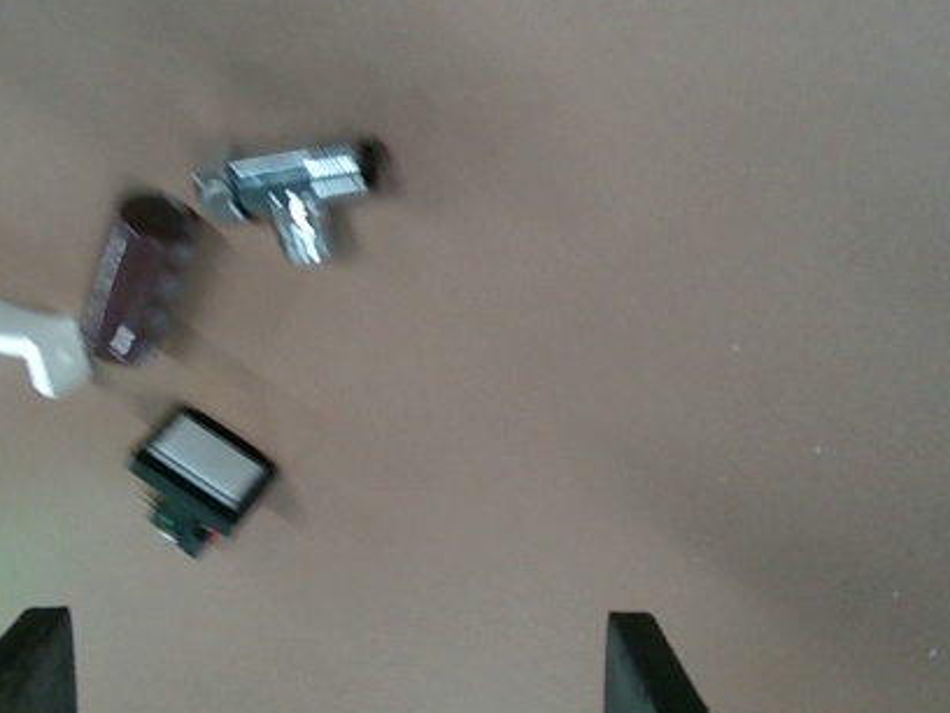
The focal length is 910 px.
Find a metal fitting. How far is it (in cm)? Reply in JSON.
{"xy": [292, 187], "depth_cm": 28.5}
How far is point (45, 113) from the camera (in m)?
0.331
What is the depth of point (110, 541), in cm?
42.3
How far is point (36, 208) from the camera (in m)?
0.352
